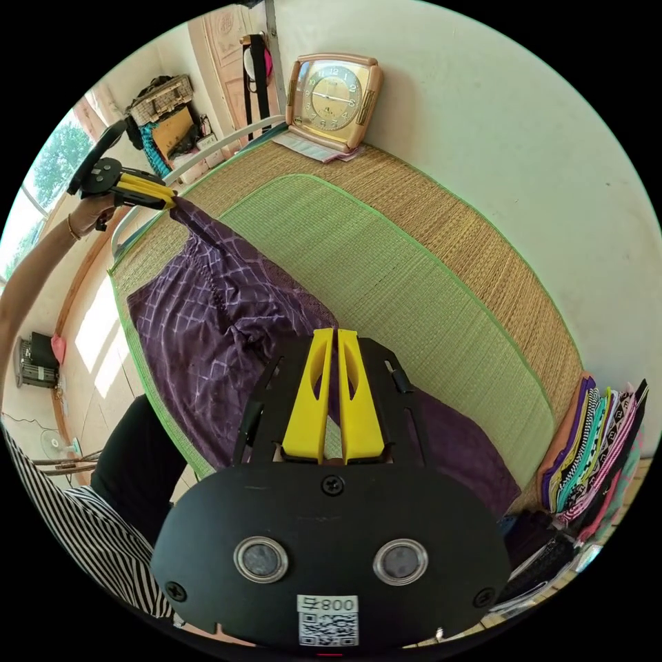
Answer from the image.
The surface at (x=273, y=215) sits 352 millimetres from the camera.
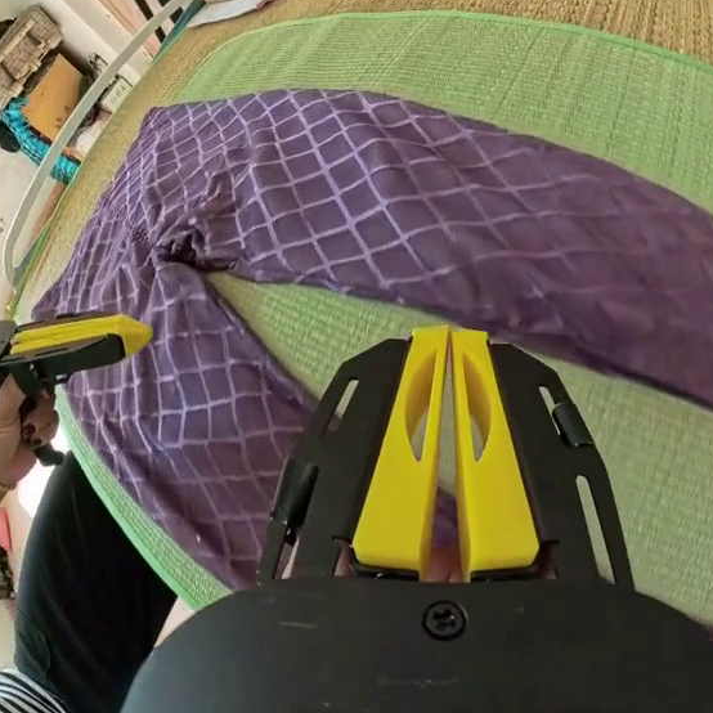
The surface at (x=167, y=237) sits 319 millimetres from the camera.
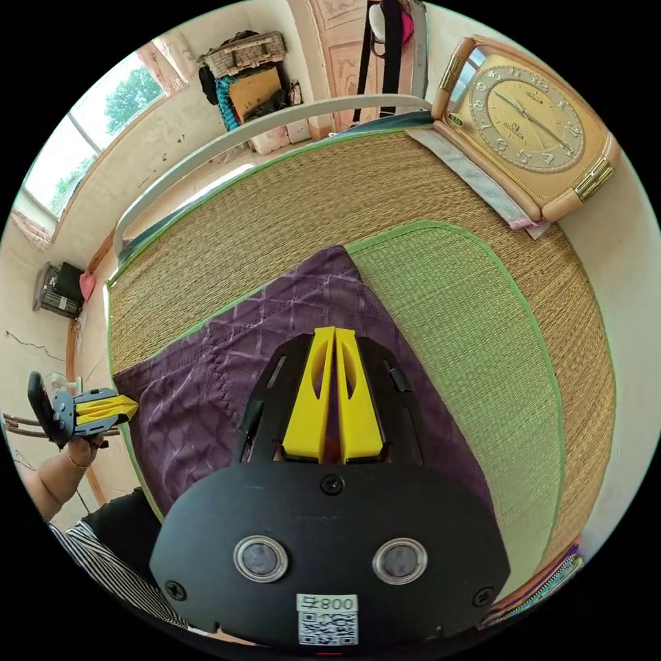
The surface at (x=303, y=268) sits 172 millimetres from the camera.
